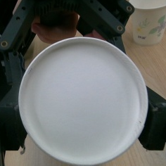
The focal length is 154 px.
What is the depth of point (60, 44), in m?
0.072
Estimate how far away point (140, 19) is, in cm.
26.3
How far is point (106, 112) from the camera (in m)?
0.070
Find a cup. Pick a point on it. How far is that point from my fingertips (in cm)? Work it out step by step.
Where the fingertips would meet: pixel (77, 90), depth ≈ 11.2 cm
Cup: pixel (84, 99), depth ≈ 7.1 cm
Ahead = object depth - fingertip depth = 7.1 - 11.2 = -4.1 cm
Right of the fingertips ≈ 0.0 cm
Down from the fingertips ≈ 0.2 cm
Total distance = sqrt(ahead^2 + right^2 + down^2) = sqrt((-4.1)^2 + 0.0^2 + 0.2^2) = 4.1 cm
